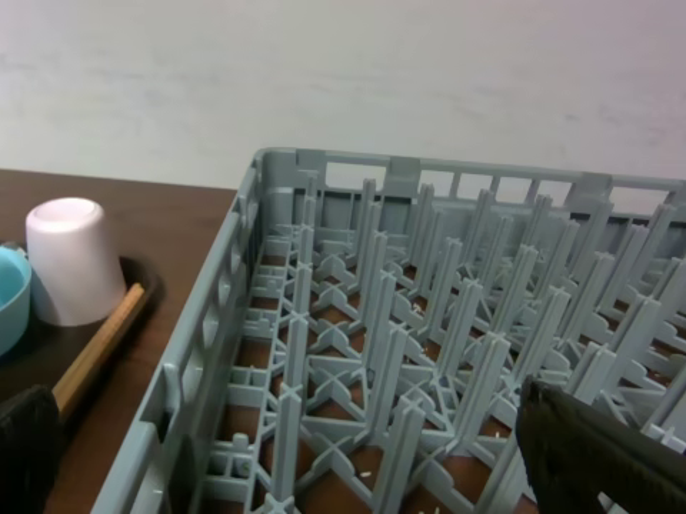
### For a grab at the centre of this view, which way would the grab be too far relative to the cup, right or left?
right

### Should a stitched panorama frame go on the left or right edge to reveal more space on the side of the gripper opposite the cup?
right

